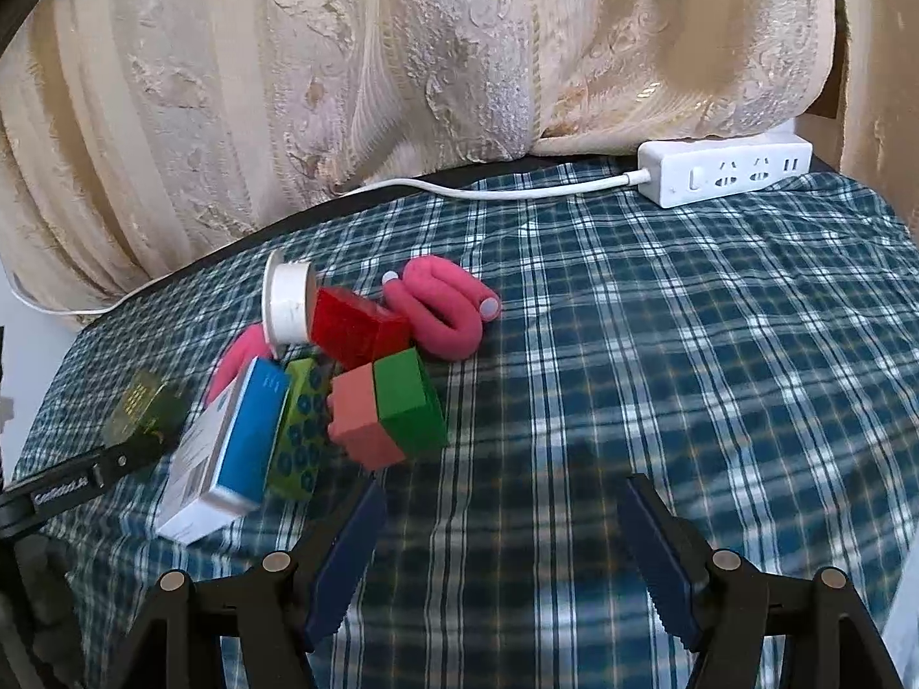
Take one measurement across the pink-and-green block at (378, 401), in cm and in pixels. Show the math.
True size: about 4.3 cm
Endpoints: (365, 365), (400, 463)
Size in pixels = sqrt((400 - 365)^2 + (463 - 365)^2) = 104 px
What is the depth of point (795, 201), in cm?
24.4
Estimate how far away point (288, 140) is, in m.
0.295
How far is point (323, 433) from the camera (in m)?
0.177
